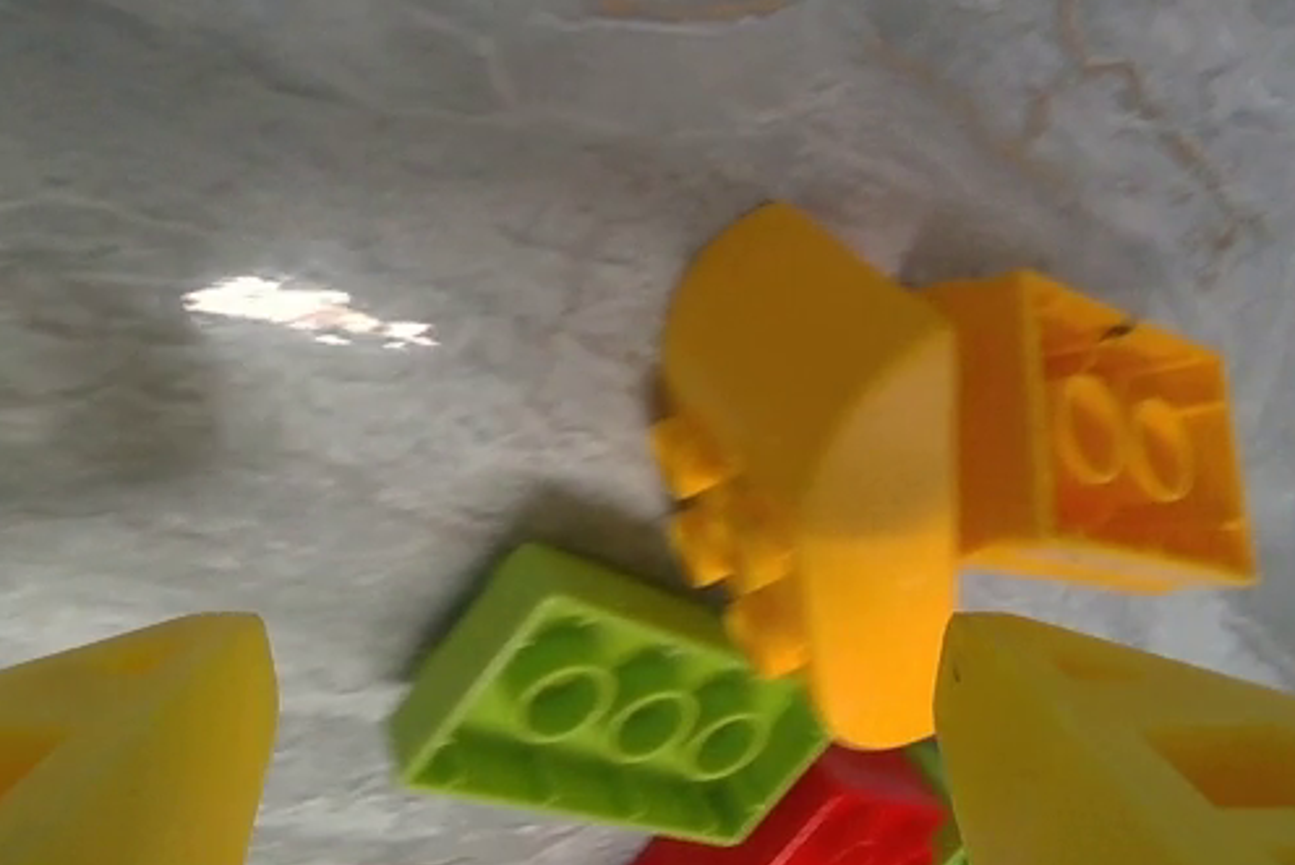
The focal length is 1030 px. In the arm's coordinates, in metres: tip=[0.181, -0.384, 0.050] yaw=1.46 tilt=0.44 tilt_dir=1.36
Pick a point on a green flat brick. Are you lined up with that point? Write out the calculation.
Green flat brick: pixel (526, 688)
Spot straight below the gripper: (480, 458)
Gap right in the image ≈ 0.000 m
Gap up in the image ≈ -0.027 m
Image right, in the arm's axes = (cos(yaw), sin(yaw)) = (cos(1.46), sin(1.46)) = (0.111, 0.994)
Image up, in the arm's axes = (-sin(yaw), cos(yaw)) = (-0.994, 0.111)
Move = gap right × image right + gap up × image up = 0.000 × (0.111, 0.994) + (-0.027) × (-0.994, 0.111) = (0.027, -0.003) m
New position = tip + move = (0.181, -0.384) + (0.027, -0.003) = (0.208, -0.387) m
Length of the move = √(0.027² + (-0.003)²) = 0.027 m
Lined up (within 0.02 m)? 0.027 ≥ 0.02, so no
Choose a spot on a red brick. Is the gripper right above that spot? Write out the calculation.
Red brick: pixel (826, 845)
Spot straight below the gripper: (480, 458)
Gap right in the image ≈ 0.045 m
Gap up in the image ≈ -0.076 m
Image right, in the arm's axes = (cos(yaw), sin(yaw)) = (cos(1.46), sin(1.46)) = (0.111, 0.994)
Image up, in the arm's axes = (-sin(yaw), cos(yaw)) = (-0.994, 0.111)
Move = gap right × image right + gap up × image up = 0.045 × (0.111, 0.994) + (-0.076) × (-0.994, 0.111) = (0.081, 0.036) m
New position = tip + move = (0.181, -0.384) + (0.081, 0.036) = (0.262, -0.348) m
Length of the move = √(0.081² + 0.036²) = 0.089 m
Lined up (within 0.02 m)? 0.089 ≥ 0.02, so no
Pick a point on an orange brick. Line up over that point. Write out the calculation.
Orange brick: pixel (1100, 440)
Spot straight below the gripper: (480, 458)
Gap right in the image ≈ 0.069 m
Gap up in the image ≈ 0.000 m
Image right, in the arm's axes = (cos(yaw), sin(yaw)) = (cos(1.46), sin(1.46)) = (0.111, 0.994)
Image up, in the arm's axes = (-sin(yaw), cos(yaw)) = (-0.994, 0.111)
Move = gap right × image right + gap up × image up = 0.069 × (0.111, 0.994) + 0.000 × (-0.994, 0.111) = (0.008, 0.069) m
New position = tip + move = (0.181, -0.384) + (0.008, 0.069) = (0.189, -0.315) m
Length of the move = √(0.008² + 0.069²) = 0.069 m
Lined up already (within 0.02 m)? 0.069 ≥ 0.02, so no
